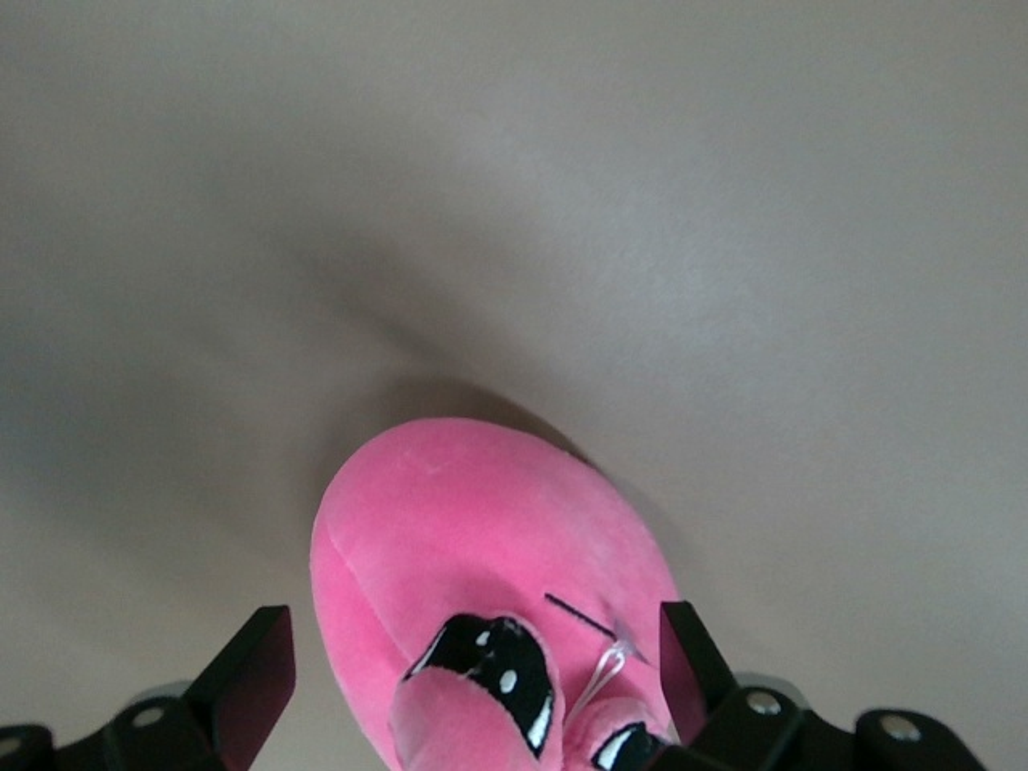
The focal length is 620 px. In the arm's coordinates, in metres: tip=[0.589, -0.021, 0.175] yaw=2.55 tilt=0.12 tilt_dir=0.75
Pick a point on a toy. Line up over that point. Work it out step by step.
Toy: pixel (482, 545)
Spot straight below the gripper: (491, 510)
Gap right in the image ≈ -0.003 m
Gap up in the image ≈ -0.008 m
Image right, in the arm's axes = (cos(yaw), sin(yaw)) = (cos(2.55), sin(2.55)) = (-0.830, 0.558)
Image up, in the arm's axes = (-sin(yaw), cos(yaw)) = (-0.558, -0.830)
Move = gap right × image right + gap up × image up = -0.003 × (-0.830, 0.558) + (-0.008) × (-0.558, -0.830) = (0.007, 0.005) m
Goal = tip + move = (0.589, -0.021) + (0.007, 0.005) = (0.596, -0.016) m
Distance to move = √(0.007² + 0.005²) = 0.009 m
Lined up before the move (within 0.02 m)? 0.009 < 0.02, so yes
